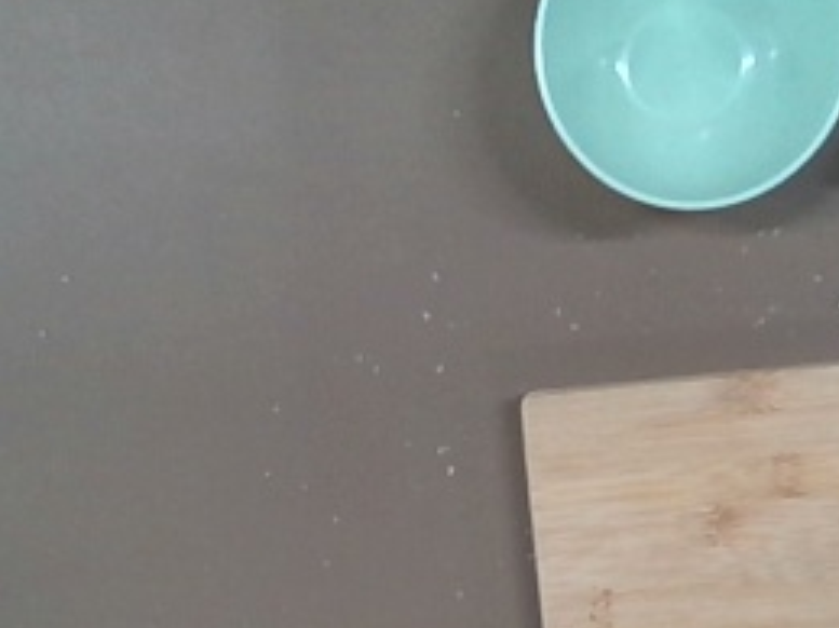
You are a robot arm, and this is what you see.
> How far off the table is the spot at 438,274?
0 mm.
